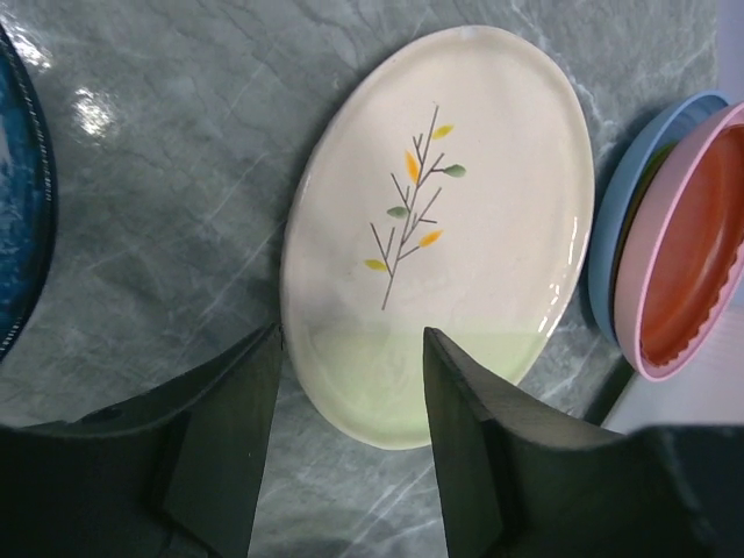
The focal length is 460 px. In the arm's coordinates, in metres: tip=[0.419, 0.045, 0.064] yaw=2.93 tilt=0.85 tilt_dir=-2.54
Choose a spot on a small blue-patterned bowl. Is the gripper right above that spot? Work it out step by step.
Small blue-patterned bowl: at (27, 159)
Spot straight below the gripper: (290, 301)
Offset right in the image ≈ -0.078 m
Offset up in the image ≈ 0.058 m
Image right, in the arm's axes = (cos(yaw), sin(yaw)) = (cos(2.93), sin(2.93)) = (-0.978, 0.210)
Image up, in the arm's axes = (-sin(yaw), cos(yaw)) = (-0.210, -0.978)
Move = offset right × image right + offset up × image up = -0.078 × (-0.978, 0.210) + 0.058 × (-0.210, -0.978) = (0.064, -0.073) m
New position = tip + move = (0.419, 0.045) + (0.064, -0.073) = (0.483, -0.028) m
Length of the move = √(0.064² + (-0.073)²) = 0.097 m
Lined up (within 0.02 m)? 0.097 ≥ 0.02, so no
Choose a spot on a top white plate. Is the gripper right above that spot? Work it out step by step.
Top white plate: at (445, 198)
Spot straight below the gripper: (290, 301)
Offset right in the image ≈ 0.082 m
Offset up in the image ≈ 0.036 m
Image right, in the arm's axes = (cos(yaw), sin(yaw)) = (cos(2.93), sin(2.93)) = (-0.978, 0.210)
Image up, in the arm's axes = (-sin(yaw), cos(yaw)) = (-0.210, -0.978)
Move = offset right × image right + offset up × image up = 0.082 × (-0.978, 0.210) + 0.036 × (-0.210, -0.978) = (-0.088, -0.018) m
New position = tip + move = (0.419, 0.045) + (-0.088, -0.018) = (0.331, 0.027) m
Length of the move = √((-0.088)² + (-0.018)²) = 0.090 m
Lined up (within 0.02 m)? 0.090 ≥ 0.02, so no
